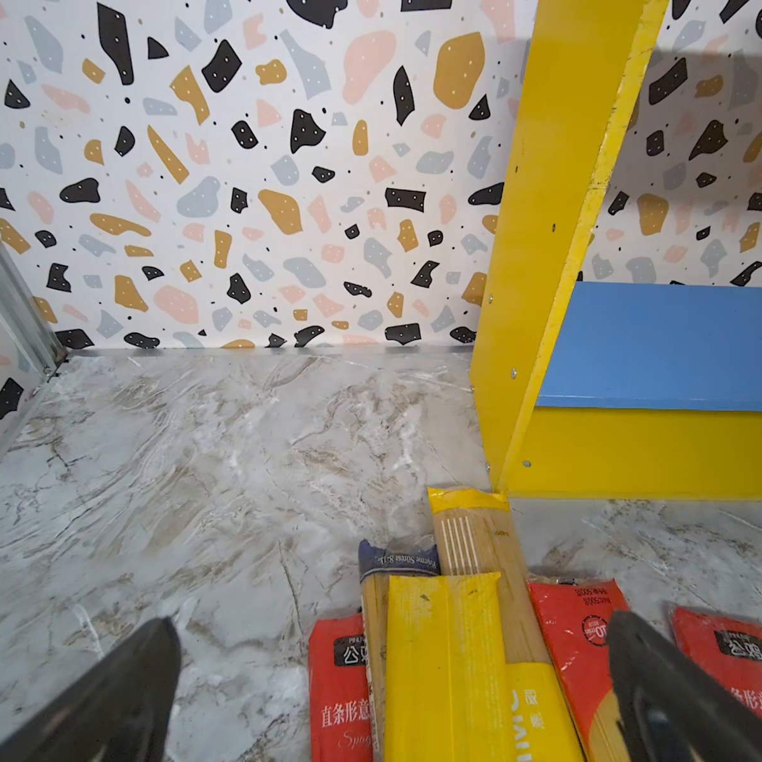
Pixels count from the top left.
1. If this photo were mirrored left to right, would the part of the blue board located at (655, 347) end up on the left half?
yes
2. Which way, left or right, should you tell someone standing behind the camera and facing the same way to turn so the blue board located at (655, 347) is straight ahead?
right
